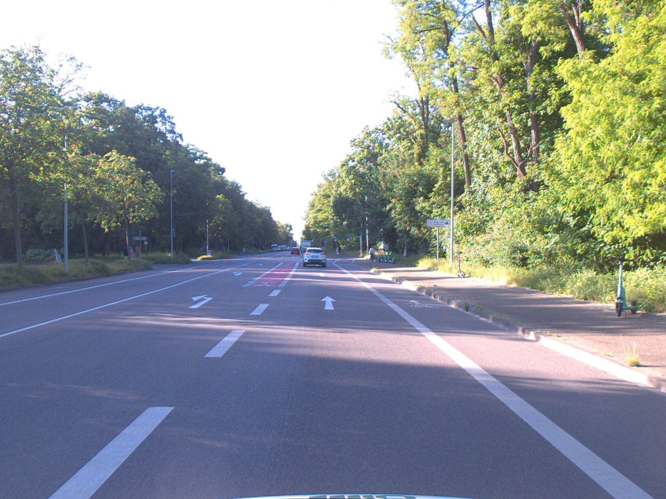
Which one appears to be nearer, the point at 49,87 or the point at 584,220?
the point at 584,220

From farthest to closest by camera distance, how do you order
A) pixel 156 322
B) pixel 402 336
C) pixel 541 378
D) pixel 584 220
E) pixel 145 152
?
pixel 145 152 → pixel 584 220 → pixel 156 322 → pixel 402 336 → pixel 541 378

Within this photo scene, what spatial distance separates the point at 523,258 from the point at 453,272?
21.3 ft

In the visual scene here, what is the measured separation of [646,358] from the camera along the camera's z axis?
911cm

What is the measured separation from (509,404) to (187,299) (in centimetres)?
1384

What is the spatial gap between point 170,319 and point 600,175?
44.1ft

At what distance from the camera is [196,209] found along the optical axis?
67051 mm

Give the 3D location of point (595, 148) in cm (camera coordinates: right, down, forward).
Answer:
(648, -238, 1661)

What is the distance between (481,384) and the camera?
25.5 feet

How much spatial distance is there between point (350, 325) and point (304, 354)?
3.95 metres

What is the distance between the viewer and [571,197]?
804 inches

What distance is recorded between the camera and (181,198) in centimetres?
6760

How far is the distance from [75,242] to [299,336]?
5810cm

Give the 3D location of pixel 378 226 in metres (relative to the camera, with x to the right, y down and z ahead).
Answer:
(4.59, -2.23, 67.69)

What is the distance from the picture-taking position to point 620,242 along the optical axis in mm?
21045

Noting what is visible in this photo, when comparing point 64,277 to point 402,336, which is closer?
point 402,336

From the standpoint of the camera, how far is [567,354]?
10247mm

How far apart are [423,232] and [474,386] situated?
4309 centimetres

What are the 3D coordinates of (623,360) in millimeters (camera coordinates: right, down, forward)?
(3951, 1436, 9188)

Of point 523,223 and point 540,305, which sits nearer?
point 540,305

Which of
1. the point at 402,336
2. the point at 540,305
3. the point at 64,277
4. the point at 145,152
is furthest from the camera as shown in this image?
the point at 145,152

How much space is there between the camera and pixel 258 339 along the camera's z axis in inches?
447

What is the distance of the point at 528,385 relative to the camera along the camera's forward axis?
25.5 feet
